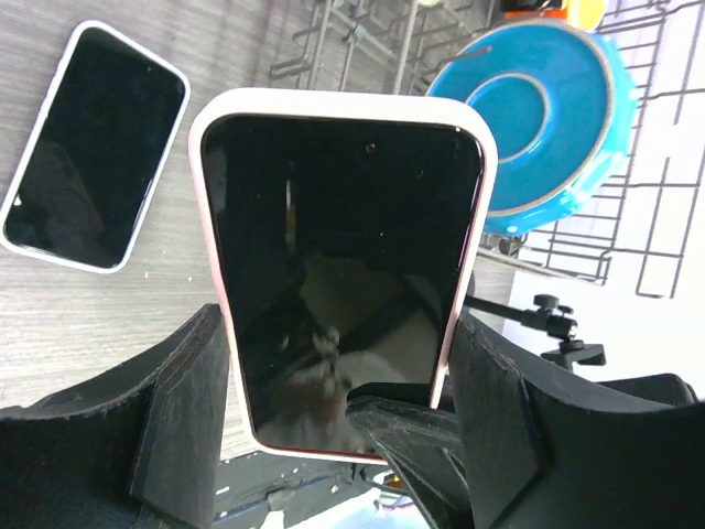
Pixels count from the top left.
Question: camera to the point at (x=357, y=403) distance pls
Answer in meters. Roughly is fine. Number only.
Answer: 0.16

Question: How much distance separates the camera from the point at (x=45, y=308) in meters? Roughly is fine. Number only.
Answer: 0.28

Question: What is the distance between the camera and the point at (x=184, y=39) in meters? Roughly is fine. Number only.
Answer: 0.31

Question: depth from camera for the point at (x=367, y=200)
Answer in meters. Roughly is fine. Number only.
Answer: 0.11

